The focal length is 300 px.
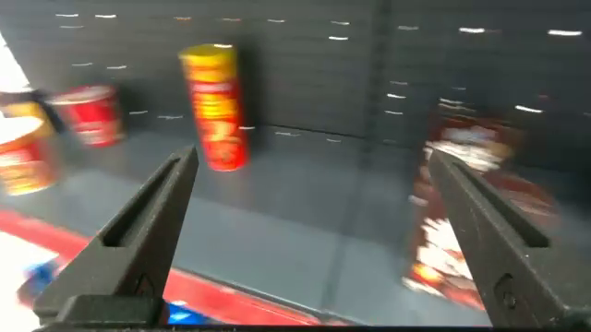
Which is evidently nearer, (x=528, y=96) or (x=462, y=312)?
(x=462, y=312)

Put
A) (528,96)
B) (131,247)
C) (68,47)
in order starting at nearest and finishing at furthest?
(131,247)
(528,96)
(68,47)

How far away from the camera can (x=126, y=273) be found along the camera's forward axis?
0.069 meters

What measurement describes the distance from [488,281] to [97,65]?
0.763 meters

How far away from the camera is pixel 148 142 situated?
1.968 feet

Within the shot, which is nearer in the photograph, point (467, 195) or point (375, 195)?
point (467, 195)

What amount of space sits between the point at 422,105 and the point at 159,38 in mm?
481

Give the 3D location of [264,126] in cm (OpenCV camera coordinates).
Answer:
(-6.0, -7.8, 61.1)

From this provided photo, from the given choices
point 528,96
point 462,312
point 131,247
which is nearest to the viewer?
point 131,247

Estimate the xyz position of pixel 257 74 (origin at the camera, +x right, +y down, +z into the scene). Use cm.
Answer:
(-6.7, -16.6, 54.7)

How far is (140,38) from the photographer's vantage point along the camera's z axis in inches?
21.98

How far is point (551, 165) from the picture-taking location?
495 mm

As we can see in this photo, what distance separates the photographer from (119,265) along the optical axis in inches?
2.79

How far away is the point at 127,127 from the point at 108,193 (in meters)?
0.210

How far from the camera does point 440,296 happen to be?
0.337 metres

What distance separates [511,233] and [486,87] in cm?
45.8

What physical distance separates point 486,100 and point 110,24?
2.209 ft

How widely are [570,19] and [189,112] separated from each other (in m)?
0.634

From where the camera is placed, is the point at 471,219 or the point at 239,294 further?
the point at 239,294

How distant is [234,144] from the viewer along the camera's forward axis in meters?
0.515

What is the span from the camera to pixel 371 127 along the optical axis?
0.548 metres

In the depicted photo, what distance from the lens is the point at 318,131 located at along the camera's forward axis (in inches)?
22.98

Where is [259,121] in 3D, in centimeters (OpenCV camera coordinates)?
(-7.1, -8.9, 60.9)
